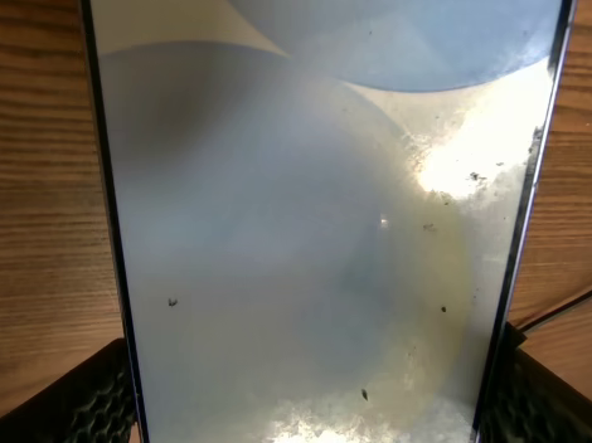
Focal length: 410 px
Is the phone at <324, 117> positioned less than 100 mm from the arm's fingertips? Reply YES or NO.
YES

